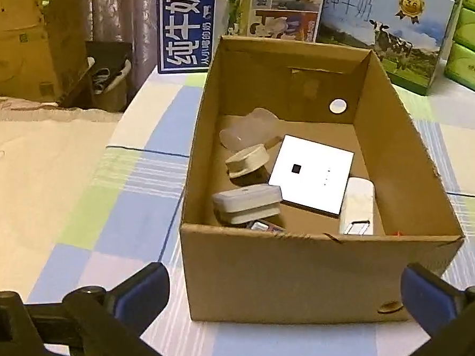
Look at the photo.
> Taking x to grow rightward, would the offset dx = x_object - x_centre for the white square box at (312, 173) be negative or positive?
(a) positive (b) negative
a
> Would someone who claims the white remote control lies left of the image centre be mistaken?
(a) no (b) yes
b
